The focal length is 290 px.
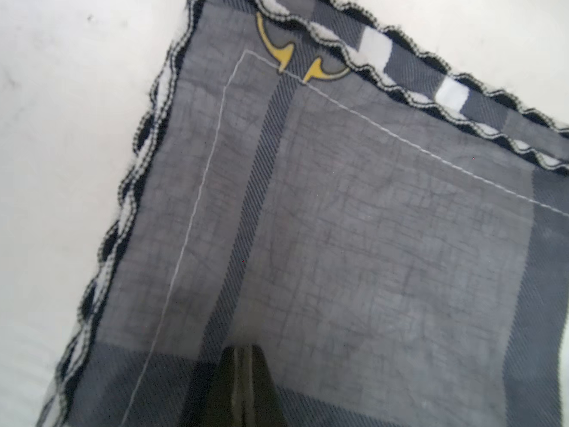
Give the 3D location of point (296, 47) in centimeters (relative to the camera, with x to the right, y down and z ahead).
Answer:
(0.4, -5.9, 10.6)

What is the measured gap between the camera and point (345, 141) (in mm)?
110

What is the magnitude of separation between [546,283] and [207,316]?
0.437 ft

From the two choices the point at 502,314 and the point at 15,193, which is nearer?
the point at 15,193

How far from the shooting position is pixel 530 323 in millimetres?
129

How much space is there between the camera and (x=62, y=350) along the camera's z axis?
0.08 m

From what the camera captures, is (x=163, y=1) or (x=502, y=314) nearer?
(x=163, y=1)

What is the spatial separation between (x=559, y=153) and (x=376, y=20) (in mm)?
96

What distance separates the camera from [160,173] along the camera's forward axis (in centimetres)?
9.1

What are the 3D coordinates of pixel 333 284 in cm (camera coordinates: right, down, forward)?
(1.7, 2.3, 10.9)

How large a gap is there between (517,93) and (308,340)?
134 millimetres

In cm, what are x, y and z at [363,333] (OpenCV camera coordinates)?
(2.7, 4.0, 11.2)

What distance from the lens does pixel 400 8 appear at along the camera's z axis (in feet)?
0.40

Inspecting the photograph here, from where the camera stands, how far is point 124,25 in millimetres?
89

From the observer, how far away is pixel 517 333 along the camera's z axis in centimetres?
12.7

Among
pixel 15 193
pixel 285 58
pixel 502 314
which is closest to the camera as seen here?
pixel 15 193

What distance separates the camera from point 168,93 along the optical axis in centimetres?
9.2

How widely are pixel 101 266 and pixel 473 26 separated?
6.88 inches

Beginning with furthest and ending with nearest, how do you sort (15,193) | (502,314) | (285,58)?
1. (502,314)
2. (285,58)
3. (15,193)

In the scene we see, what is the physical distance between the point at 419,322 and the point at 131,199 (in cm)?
11.1

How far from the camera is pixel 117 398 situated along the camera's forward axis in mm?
85

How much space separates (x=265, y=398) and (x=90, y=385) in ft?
0.18

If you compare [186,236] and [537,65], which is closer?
[186,236]
